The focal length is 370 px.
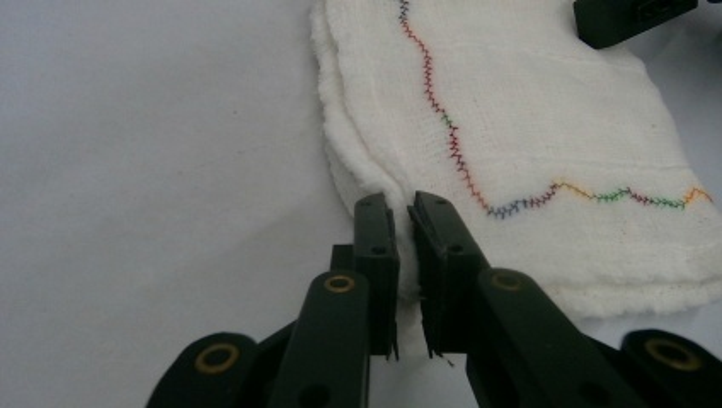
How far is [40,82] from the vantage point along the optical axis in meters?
0.12

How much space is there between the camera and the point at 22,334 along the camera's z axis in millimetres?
89

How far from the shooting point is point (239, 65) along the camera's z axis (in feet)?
0.43

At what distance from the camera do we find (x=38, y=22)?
12.3 centimetres

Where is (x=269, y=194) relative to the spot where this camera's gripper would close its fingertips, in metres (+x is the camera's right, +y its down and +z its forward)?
(-0.038, -0.010, 0.002)

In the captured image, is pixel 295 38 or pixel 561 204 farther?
pixel 295 38

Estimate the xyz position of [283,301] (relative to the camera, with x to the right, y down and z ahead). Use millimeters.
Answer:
(-22, 28, 104)

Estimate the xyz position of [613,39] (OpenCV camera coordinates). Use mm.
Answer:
(102, -66, 148)

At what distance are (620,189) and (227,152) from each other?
124mm

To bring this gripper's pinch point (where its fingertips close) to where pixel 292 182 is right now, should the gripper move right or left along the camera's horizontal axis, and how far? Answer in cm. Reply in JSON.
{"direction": "left", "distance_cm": 3.2}

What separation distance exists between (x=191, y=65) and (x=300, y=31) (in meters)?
0.04

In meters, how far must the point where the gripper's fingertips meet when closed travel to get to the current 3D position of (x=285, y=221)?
0.03

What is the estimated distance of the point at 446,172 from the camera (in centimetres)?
10.1

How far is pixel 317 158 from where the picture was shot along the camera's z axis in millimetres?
124

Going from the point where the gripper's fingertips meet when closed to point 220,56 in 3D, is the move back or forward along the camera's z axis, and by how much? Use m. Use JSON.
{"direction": "forward", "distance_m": 0.019}

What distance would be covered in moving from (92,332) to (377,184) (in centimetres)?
8.1

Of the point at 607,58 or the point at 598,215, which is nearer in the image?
the point at 598,215

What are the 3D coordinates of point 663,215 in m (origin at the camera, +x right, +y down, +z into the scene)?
(0.093, 0.003, 0.113)

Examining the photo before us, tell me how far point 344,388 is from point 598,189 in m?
0.10

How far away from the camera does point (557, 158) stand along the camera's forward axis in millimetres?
112

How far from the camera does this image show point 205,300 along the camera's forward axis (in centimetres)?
10.0

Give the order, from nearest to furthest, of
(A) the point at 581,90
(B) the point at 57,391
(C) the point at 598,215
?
(B) the point at 57,391 < (C) the point at 598,215 < (A) the point at 581,90

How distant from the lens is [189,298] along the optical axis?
100 mm

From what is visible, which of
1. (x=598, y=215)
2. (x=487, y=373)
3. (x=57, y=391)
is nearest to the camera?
(x=487, y=373)

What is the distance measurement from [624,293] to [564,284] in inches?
0.78
